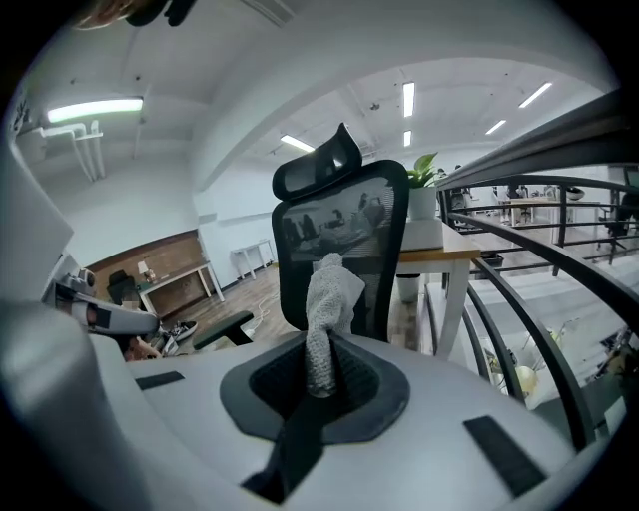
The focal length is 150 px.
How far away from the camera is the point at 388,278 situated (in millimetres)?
314

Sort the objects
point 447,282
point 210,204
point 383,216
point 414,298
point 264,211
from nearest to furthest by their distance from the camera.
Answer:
point 383,216 < point 447,282 < point 414,298 < point 210,204 < point 264,211

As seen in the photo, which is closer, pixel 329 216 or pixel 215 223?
pixel 329 216

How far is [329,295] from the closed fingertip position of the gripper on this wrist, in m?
0.028

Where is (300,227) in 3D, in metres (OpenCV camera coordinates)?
(-0.073, -0.105, 0.507)

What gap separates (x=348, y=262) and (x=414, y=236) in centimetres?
21.3

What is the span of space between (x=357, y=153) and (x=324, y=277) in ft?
1.062

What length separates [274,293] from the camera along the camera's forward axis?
2.194 metres

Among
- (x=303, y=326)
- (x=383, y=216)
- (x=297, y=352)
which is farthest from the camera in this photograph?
(x=303, y=326)

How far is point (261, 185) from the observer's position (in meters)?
3.829

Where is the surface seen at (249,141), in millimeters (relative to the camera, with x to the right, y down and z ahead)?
(-906, -1465, 1512)

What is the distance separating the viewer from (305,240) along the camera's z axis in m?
0.493

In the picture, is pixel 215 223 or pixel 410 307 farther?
pixel 215 223

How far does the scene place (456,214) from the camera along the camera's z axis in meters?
0.678

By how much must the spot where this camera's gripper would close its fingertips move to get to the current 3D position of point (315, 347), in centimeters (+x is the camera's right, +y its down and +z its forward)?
(0.3, 0.5, -1.8)

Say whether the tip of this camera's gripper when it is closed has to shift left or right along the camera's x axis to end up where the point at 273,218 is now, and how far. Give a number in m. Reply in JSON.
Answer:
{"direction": "left", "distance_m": 0.196}

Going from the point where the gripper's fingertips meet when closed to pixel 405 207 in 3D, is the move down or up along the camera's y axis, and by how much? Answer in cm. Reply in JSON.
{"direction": "up", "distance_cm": 15.7}

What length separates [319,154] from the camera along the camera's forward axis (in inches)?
16.55

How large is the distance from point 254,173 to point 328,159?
4236mm

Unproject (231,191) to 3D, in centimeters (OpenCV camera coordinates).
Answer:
(-212.0, -156.7, 307.7)

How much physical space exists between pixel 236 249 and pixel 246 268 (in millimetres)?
532

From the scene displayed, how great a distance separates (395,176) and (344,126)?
6.89 inches

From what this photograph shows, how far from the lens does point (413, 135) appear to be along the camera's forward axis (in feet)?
12.524

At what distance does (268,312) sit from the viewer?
5.512 feet

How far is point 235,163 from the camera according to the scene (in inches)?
122.24

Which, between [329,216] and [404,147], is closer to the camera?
[329,216]

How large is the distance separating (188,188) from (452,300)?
3.834m
